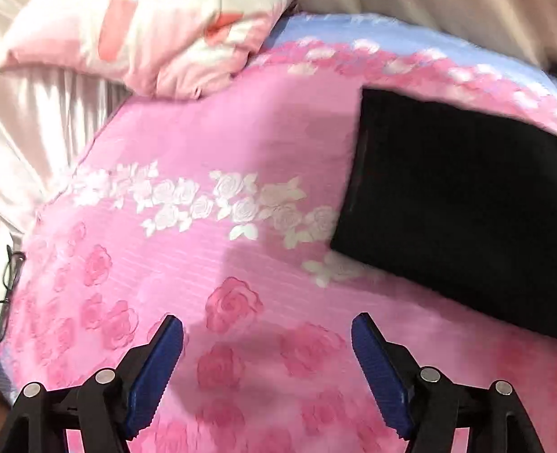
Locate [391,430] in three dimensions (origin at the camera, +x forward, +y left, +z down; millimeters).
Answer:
(115, -65, 112)

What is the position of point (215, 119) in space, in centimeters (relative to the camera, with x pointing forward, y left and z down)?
(28.5, 6.7, -11.8)

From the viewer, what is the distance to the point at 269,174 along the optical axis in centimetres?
22.6

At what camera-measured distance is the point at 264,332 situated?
0.526ft

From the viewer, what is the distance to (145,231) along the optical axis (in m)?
0.22

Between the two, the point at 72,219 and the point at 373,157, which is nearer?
the point at 373,157

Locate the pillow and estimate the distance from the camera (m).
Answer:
[158,35], 0.248 m

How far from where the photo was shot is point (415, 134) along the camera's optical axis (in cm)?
18.6

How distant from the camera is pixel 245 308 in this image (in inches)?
6.72

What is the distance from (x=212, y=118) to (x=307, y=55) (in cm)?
16.8

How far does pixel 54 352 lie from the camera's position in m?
0.17

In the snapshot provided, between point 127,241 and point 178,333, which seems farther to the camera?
point 127,241

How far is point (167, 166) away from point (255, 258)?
145 mm

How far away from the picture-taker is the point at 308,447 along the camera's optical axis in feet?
0.39

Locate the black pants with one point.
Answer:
(492, 224)

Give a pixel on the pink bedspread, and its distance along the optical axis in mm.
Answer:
[185,260], 198 mm

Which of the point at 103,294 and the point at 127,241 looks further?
the point at 127,241

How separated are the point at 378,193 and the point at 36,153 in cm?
42.0

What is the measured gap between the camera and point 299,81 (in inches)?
11.66

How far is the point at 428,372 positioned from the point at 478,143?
189 mm
